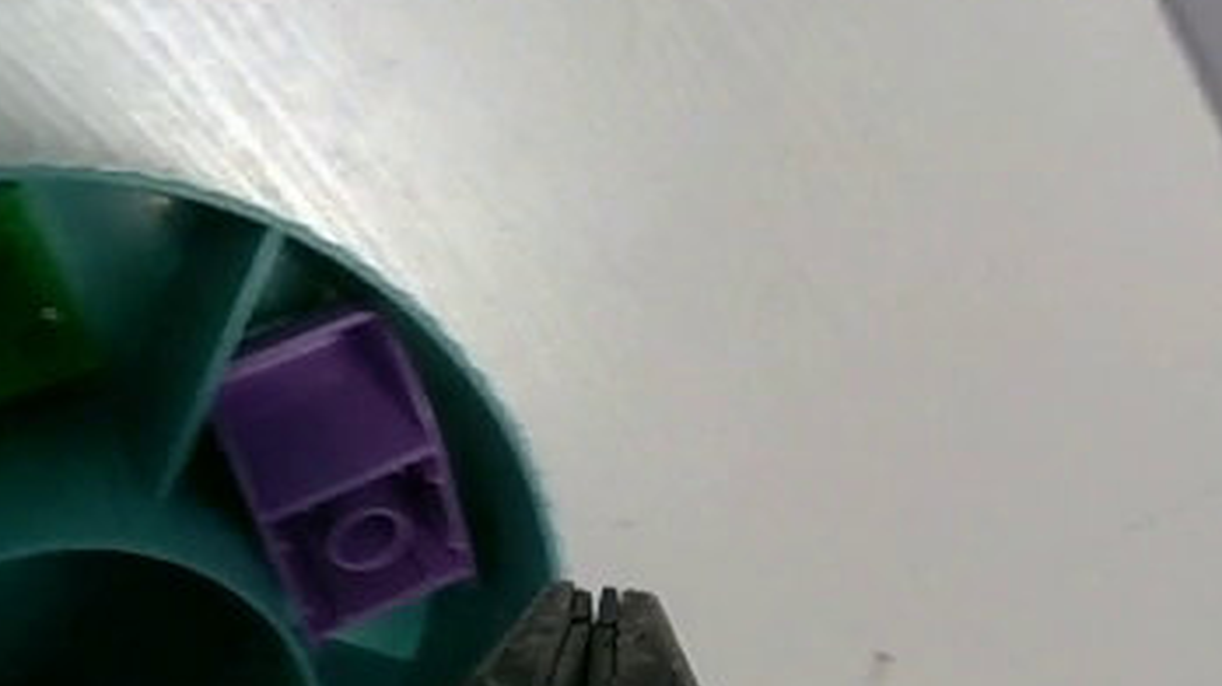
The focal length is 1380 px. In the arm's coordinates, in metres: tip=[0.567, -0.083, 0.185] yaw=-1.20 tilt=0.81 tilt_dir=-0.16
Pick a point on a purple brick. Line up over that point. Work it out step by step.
Purple brick: at (327, 425)
Going straight down, the gripper lands at: (376, 473)
Gap right in the image ≈ -0.007 m
Gap up in the image ≈ 0.008 m
Image right, in the arm's axes = (cos(yaw), sin(yaw)) = (cos(-1.20), sin(-1.20)) = (0.362, -0.932)
Image up, in the arm's axes = (-sin(yaw), cos(yaw)) = (0.932, 0.362)
Move = gap right × image right + gap up × image up = -0.007 × (0.362, -0.932) + 0.008 × (0.932, 0.362) = (0.005, 0.009) m
New position = tip + move = (0.567, -0.083) + (0.005, 0.009) = (0.572, -0.074) m
Distance to move = √(0.005² + 0.009²) = 0.010 m
Already lined up (within 0.02 m)? 0.010 < 0.02, so yes
